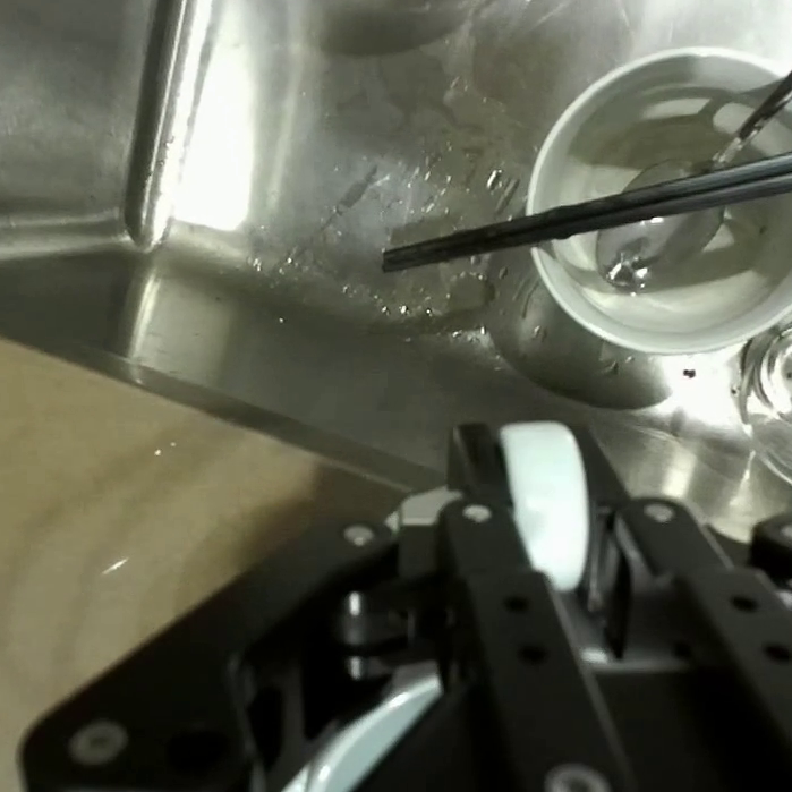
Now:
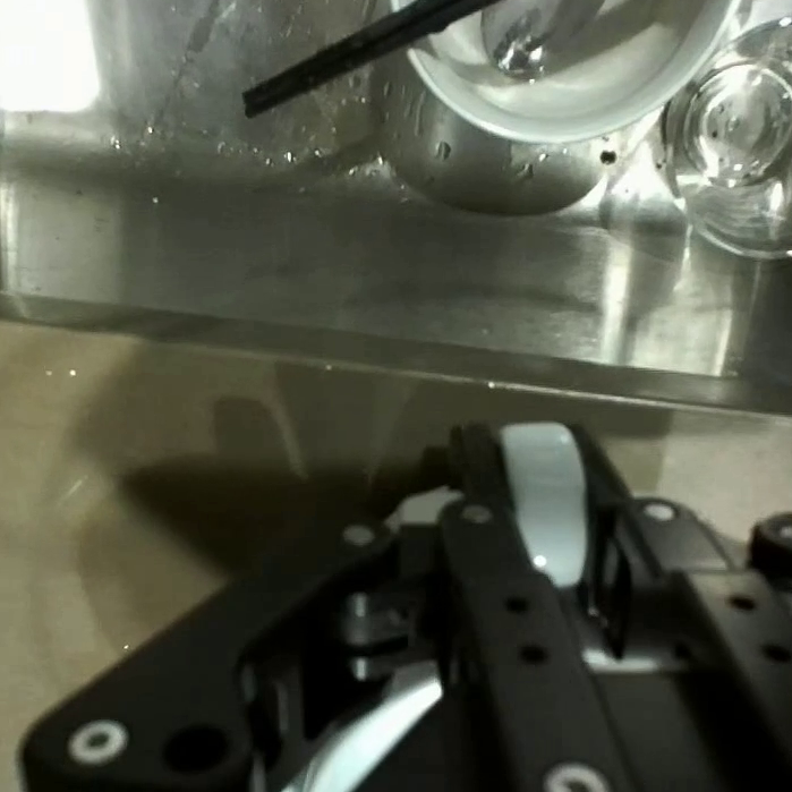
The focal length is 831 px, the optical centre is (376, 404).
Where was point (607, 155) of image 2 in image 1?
[688, 372]
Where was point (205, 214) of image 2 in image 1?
[321, 342]
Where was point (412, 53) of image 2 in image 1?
[535, 250]
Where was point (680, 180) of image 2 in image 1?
[750, 408]
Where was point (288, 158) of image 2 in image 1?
[402, 310]
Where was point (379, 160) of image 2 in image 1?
[481, 330]
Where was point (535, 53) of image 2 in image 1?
[640, 272]
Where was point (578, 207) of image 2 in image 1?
[653, 411]
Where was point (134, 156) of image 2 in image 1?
[270, 279]
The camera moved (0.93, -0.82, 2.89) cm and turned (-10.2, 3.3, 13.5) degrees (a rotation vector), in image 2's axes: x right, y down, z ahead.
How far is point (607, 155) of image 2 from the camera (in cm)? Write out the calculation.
In image 1: (688, 372)
Lens distortion: small
Corrected for the turn = (688, 372) rotated by (10.2, -3.3, -13.5) degrees = (610, 157)
Shift in x = 610 - 607 = 3 px, too small to triangulate
Depth by eye ≈ 34.8 cm
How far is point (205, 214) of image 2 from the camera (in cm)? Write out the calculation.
In image 1: (321, 342)
Lens distortion: small
Corrected for the turn = (321, 342) rotated by (10.2, -3.3, -13.5) degrees = (240, 211)
Shift in x = 240 - 205 = 35 px
Pixels from centre = 240 - 376 = -136 px
Depth = (focal length × move right - pixels from centre × move ahead) / shift = (831 × 0.93 - (-136) × 2.89) / 35 = (772.83 - (-393.04)) / 35 = 1165.87 / 35 = 33.3 cm
